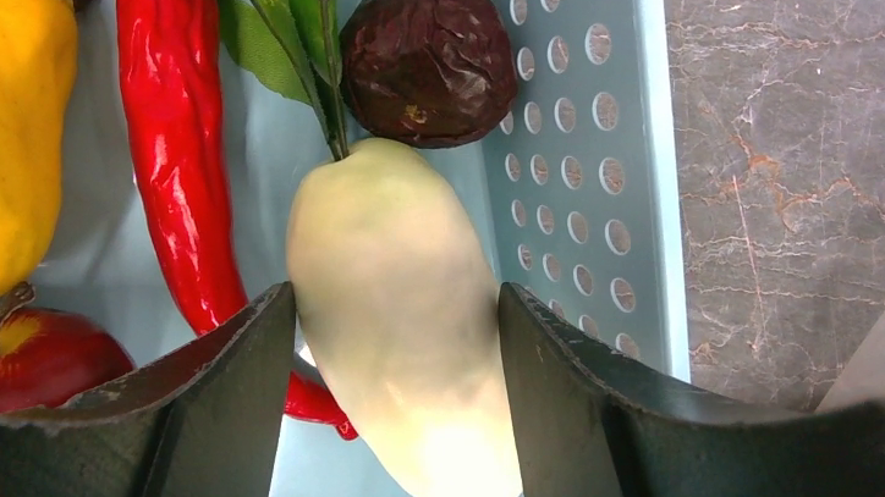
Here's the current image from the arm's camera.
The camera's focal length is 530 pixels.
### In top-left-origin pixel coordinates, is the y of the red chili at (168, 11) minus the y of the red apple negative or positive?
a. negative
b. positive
a

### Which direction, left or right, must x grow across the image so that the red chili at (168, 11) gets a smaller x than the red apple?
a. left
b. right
a

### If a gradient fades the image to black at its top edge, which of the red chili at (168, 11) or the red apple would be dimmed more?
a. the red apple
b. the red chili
b

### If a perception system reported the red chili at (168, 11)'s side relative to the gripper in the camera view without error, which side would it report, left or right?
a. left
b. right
a

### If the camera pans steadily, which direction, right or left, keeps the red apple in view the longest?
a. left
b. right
a

